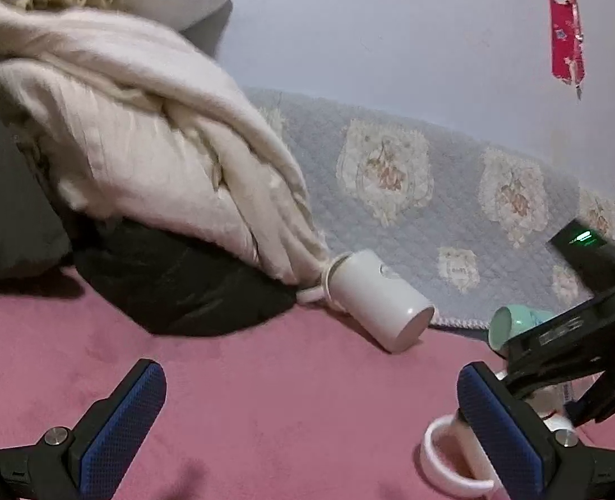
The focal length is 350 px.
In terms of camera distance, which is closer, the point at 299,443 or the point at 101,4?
the point at 299,443

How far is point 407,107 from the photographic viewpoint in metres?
0.693

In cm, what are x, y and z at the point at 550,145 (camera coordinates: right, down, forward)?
(61.9, -27.4, 69.2)

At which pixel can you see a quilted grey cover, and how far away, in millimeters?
[452, 202], 625 millimeters

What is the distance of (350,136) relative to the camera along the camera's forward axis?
63.2cm

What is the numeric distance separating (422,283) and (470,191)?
217mm

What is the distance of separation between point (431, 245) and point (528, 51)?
61.3 centimetres

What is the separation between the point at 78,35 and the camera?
0.825 ft

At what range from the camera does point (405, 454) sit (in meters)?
0.201

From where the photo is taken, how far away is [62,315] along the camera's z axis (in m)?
0.254

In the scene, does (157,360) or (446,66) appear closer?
(157,360)

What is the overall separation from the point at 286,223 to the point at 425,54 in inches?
22.55

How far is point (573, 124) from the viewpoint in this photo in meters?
0.675

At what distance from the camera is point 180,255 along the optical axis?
0.309 meters

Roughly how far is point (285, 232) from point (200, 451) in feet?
0.913

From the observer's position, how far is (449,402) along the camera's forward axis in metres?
0.286

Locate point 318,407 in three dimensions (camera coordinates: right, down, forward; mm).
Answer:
(8, 120, 242)

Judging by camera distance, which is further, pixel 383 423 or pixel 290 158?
pixel 290 158
